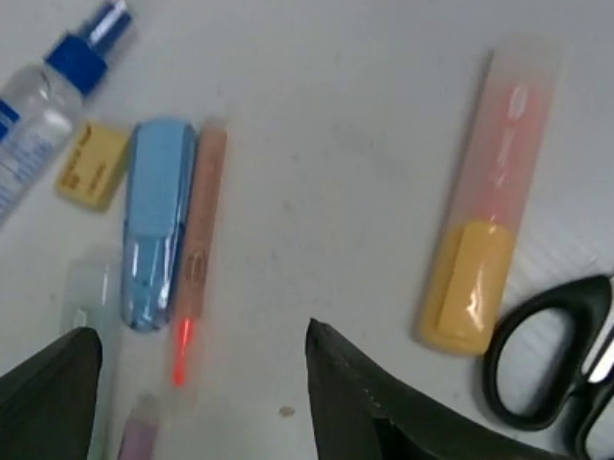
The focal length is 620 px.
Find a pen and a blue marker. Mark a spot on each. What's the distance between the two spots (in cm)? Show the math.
Pen: pixel (212, 146), depth ≈ 24.5 cm
Blue marker: pixel (163, 142), depth ≈ 24.3 cm
Gap across the image ≈ 1.9 cm
Depth gap = 24.5 - 24.3 = 0.2 cm
Distance = √(gap across the image² + depth gap²) = √(1.9² + 0.2²) = 1.9 cm
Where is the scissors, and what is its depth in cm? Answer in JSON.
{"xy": [602, 348], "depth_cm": 20.5}
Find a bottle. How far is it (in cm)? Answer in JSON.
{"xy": [8, 149], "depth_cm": 24.2}
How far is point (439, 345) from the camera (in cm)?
21.2
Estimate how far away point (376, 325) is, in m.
0.23
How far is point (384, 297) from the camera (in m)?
0.23
